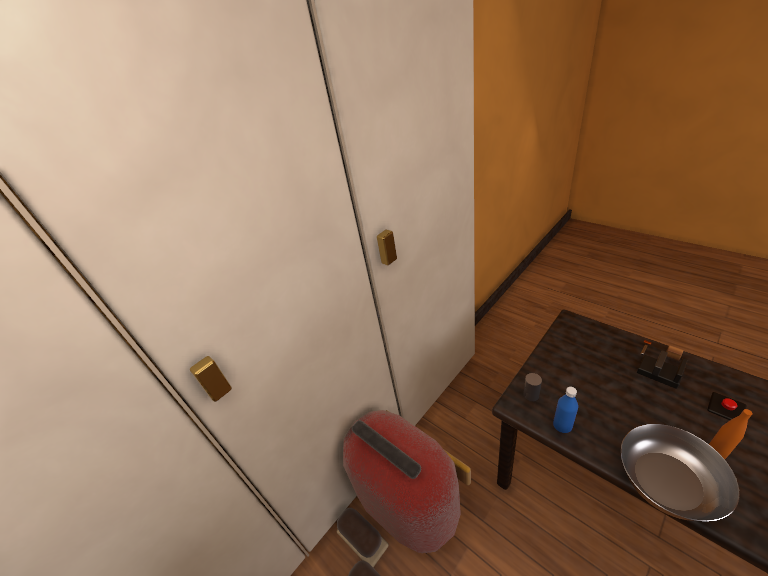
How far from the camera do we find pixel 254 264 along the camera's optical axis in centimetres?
104.6

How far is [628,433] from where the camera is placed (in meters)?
1.268

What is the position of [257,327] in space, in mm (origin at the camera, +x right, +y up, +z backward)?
(-381, -119, -1124)

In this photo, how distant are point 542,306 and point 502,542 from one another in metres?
1.694

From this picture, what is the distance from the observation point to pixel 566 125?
118.96 inches

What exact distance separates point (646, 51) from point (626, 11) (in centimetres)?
31.5

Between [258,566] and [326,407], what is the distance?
0.705 m

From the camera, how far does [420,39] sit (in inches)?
48.69

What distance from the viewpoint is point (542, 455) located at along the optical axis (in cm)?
202.5

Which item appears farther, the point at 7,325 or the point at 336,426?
the point at 336,426

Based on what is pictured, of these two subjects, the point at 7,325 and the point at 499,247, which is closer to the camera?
the point at 7,325

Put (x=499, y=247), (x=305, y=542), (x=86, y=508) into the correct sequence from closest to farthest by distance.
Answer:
(x=86, y=508) < (x=305, y=542) < (x=499, y=247)

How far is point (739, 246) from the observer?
3000 millimetres

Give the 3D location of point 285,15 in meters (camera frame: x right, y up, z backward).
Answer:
(-0.234, 0.647, -0.888)

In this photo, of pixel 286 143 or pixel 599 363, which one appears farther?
pixel 599 363

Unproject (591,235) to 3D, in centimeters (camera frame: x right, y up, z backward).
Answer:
(195.4, 49.4, -351.9)

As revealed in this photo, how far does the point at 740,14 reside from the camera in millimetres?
2341

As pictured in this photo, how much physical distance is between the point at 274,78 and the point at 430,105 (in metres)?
0.660

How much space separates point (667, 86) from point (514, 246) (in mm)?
1568

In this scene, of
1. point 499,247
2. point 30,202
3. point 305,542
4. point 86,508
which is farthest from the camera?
point 499,247

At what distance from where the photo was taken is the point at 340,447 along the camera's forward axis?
1.685 meters

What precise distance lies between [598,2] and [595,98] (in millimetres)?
662

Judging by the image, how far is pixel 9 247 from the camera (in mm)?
663
